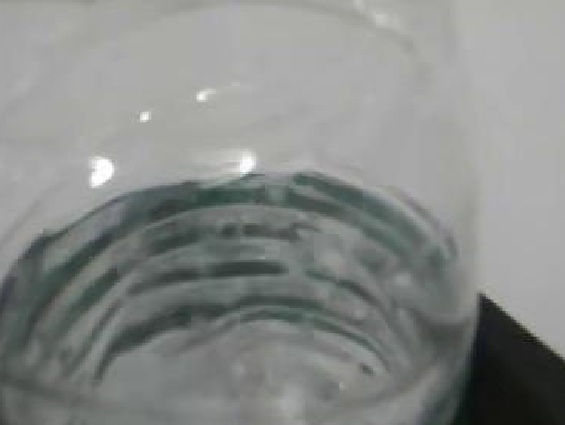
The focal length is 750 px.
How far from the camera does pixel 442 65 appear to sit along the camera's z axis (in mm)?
295

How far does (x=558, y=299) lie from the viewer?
0.639 feet

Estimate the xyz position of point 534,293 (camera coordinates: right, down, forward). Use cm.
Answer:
(6.3, 2.0, 19.7)

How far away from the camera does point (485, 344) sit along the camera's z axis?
99 millimetres

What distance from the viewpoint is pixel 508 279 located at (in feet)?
0.66

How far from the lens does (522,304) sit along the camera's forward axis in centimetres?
19.5

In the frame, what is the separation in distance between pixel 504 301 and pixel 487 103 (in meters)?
0.09

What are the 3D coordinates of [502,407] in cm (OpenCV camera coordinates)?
(2.6, 2.3, 9.4)

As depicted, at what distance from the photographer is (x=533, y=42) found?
0.30 meters

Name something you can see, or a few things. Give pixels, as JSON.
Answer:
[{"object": "bottle", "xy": [196, 202]}]

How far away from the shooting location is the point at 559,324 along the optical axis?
189 millimetres

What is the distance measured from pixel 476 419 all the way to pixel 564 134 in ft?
0.54

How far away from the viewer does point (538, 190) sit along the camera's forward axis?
22.7cm
